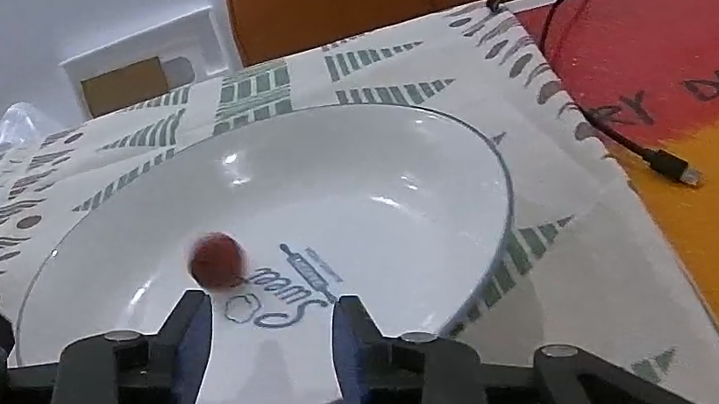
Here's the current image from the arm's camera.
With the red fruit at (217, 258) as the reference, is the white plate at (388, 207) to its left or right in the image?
right
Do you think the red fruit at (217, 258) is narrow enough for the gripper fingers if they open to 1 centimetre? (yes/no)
no
